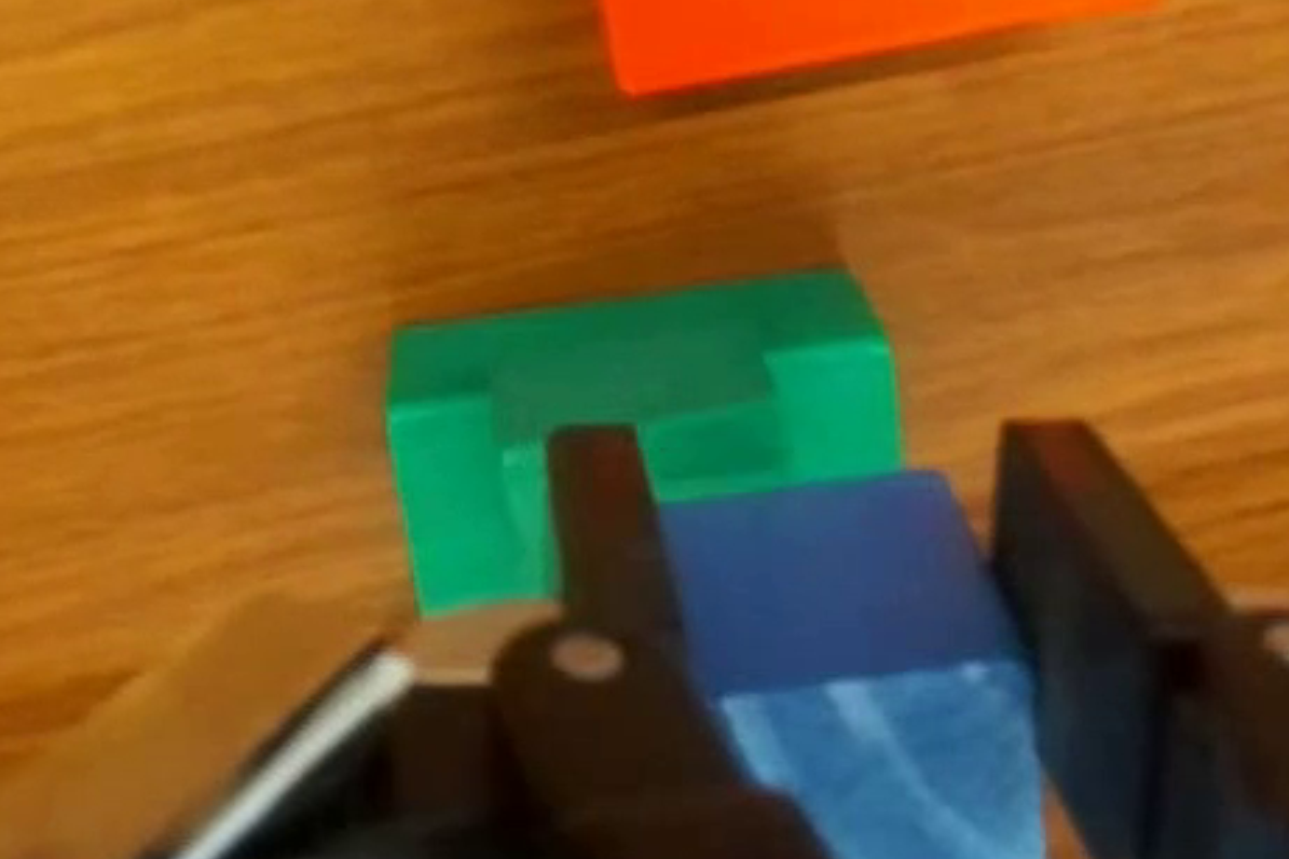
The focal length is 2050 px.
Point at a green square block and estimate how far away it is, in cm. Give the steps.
Pixel: (733, 367)
Endpoints: (394, 474), (896, 390)
Size in pixels = √((896 - 394)² + (474 - 390)²) = 509 px
Actual size ≈ 5.9 cm
Distance from the camera = focal length · actual size / size in pixels = 2050 · 5.9 / 509 = 23.8 cm
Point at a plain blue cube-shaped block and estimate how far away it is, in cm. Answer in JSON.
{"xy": [857, 647], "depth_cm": 15.6}
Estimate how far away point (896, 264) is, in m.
0.26
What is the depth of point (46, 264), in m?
0.27
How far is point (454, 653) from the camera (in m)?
0.14
